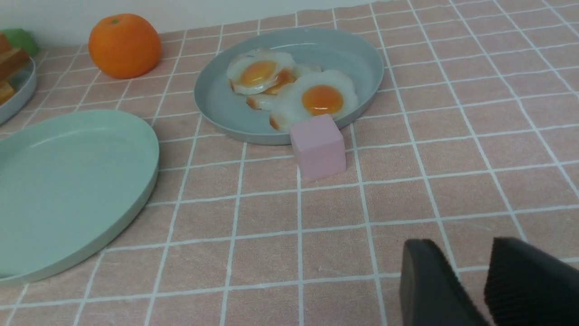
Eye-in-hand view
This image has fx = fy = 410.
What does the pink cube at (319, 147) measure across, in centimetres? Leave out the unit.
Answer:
3.8
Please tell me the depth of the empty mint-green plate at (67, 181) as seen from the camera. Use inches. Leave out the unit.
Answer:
14.1
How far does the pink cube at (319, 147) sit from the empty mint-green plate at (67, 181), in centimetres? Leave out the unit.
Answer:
22.6
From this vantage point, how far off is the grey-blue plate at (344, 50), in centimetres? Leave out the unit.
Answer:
44.6
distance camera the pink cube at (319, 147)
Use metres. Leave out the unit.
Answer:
0.297
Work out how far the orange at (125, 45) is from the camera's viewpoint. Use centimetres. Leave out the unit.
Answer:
44.4
